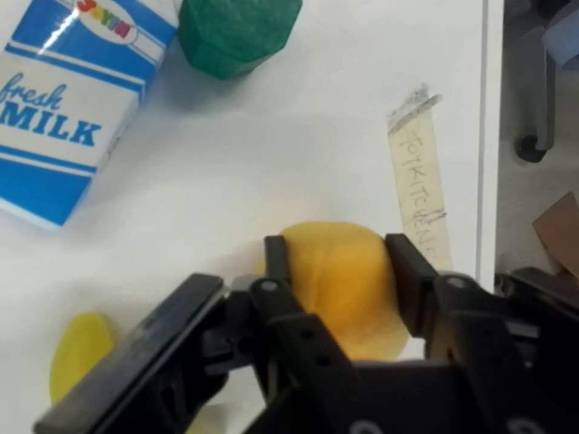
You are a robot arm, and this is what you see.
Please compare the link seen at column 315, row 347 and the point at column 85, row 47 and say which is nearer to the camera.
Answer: the link seen at column 315, row 347
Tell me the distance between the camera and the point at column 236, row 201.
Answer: 203 millimeters
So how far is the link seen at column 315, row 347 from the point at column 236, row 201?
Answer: 118 millimeters
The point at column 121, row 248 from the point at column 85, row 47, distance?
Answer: 88 millimeters
